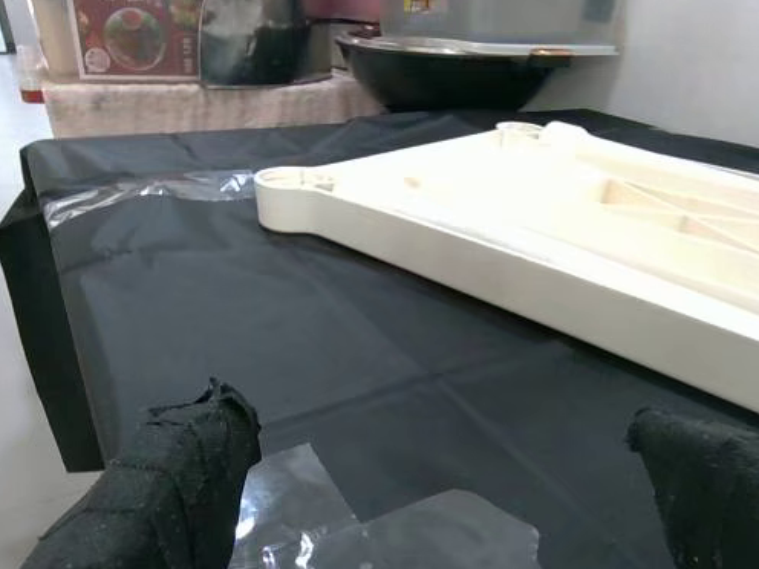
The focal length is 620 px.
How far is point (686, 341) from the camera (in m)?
0.30
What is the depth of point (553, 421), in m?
0.28
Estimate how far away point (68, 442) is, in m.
0.83
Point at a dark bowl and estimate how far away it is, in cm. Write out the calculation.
Pixel: (389, 74)
Endpoints: (349, 68), (538, 88)
Size in pixels = √((538 − 349)² + (88 − 68)²) = 190 px
Physical size ≈ 26.4 cm
Distance from the camera = focal length × physical size ÷ size in pixels = 620 × 26.4 ÷ 190 = 86.1 cm
